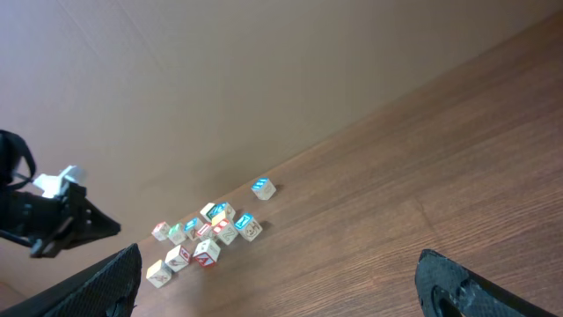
the point at column 364, row 247/the point at column 193, row 46 farther from lens: point at column 193, row 46
measured depth of the point at column 122, row 99 (metres): 0.596
depth of the point at column 538, row 59 (metres): 0.427
